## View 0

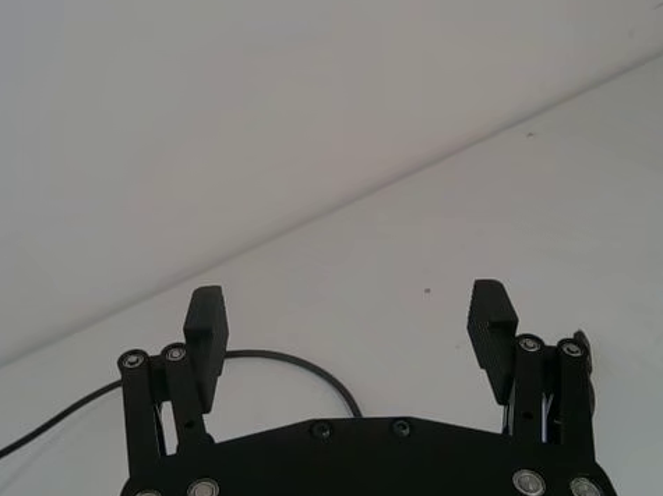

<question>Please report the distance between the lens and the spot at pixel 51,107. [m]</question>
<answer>Around 0.39 meters.</answer>
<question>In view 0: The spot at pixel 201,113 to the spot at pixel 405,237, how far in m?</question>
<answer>Around 0.21 meters.</answer>
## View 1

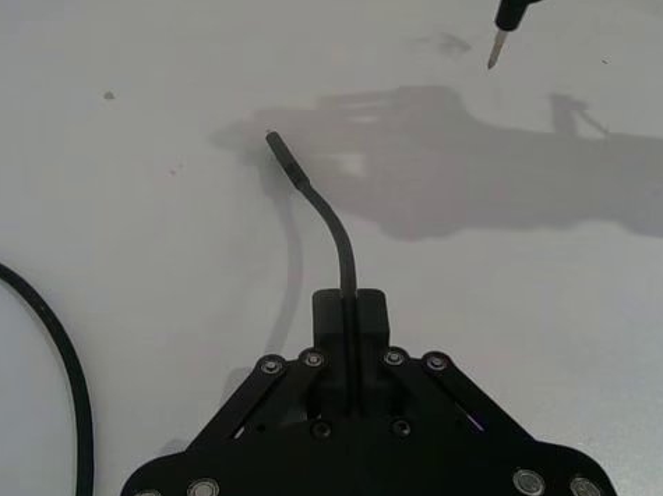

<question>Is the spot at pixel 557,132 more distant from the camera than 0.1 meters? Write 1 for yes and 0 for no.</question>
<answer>1</answer>
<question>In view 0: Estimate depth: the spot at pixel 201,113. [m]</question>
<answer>Around 0.45 meters.</answer>
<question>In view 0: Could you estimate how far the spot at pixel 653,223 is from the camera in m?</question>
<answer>Around 0.49 meters.</answer>
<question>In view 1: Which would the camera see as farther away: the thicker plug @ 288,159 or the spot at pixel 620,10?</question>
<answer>The spot at pixel 620,10.</answer>
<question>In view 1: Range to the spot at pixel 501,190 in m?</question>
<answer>Around 0.26 meters.</answer>
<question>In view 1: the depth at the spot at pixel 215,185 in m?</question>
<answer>Around 0.26 meters.</answer>
